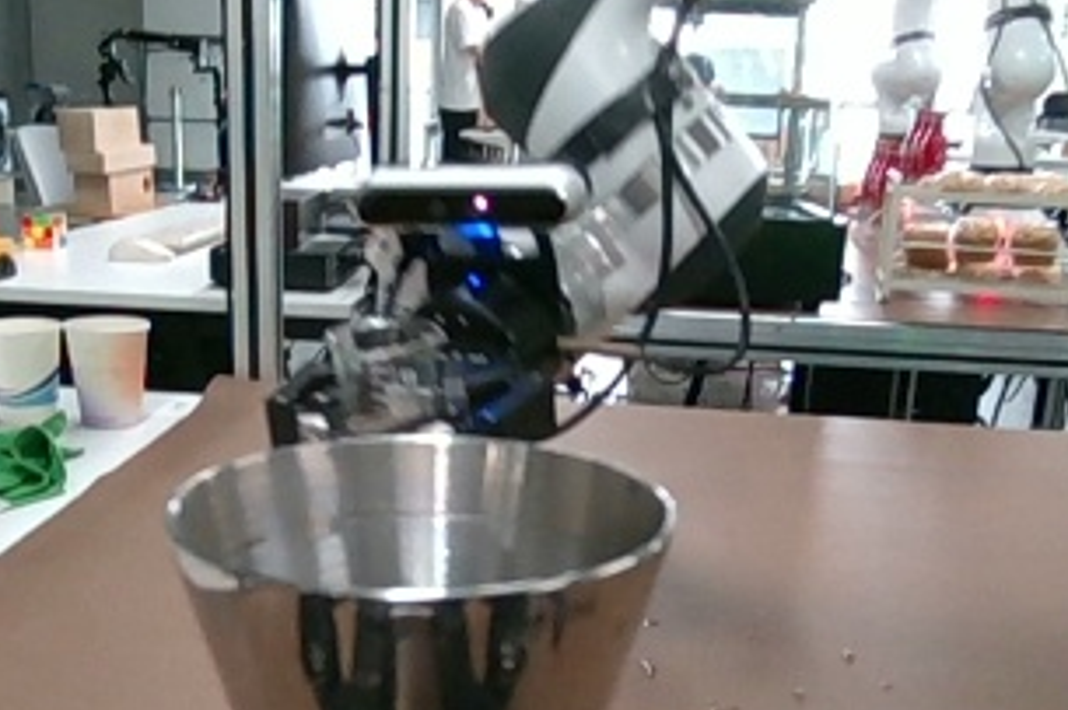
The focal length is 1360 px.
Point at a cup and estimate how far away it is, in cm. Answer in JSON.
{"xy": [106, 344], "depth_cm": 115.9}
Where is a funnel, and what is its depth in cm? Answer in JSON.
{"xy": [418, 599], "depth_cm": 11.0}
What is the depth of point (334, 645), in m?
0.112
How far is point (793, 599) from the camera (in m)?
0.825
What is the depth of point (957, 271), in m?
2.040
